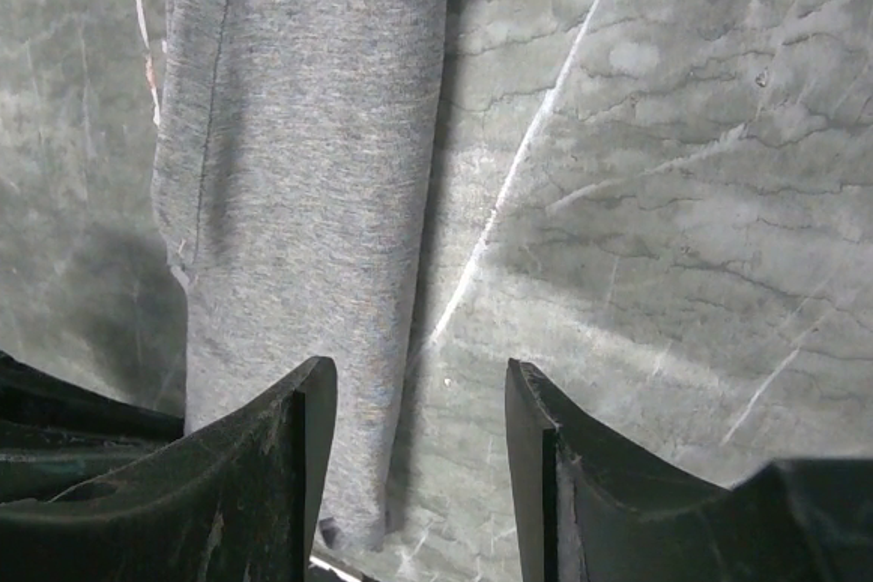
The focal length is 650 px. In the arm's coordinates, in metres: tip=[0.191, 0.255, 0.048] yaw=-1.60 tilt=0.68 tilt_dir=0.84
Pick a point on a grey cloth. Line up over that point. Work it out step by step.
Grey cloth: pixel (304, 69)
Going straight down, the gripper lands at: (497, 309)
Offset right in the picture: about -0.053 m
Offset up in the picture: about 0.060 m
Picture right, in the arm's axes = (cos(yaw), sin(yaw)) = (cos(-1.60), sin(-1.60)) = (-0.029, -1.000)
Picture up, in the arm's axes = (-sin(yaw), cos(yaw)) = (1.000, -0.029)
Move = offset right * picture right + offset up * picture up = -0.053 * (-0.029, -1.000) + 0.060 * (1.000, -0.029) = (0.062, 0.051) m
New position = tip + move = (0.191, 0.255) + (0.062, 0.051) = (0.253, 0.306) m
Distance to move = sqrt(0.062^2 + 0.051^2) = 0.080 m
Lined up before the move (within 0.02 m)? 0.080 >= 0.02, so no
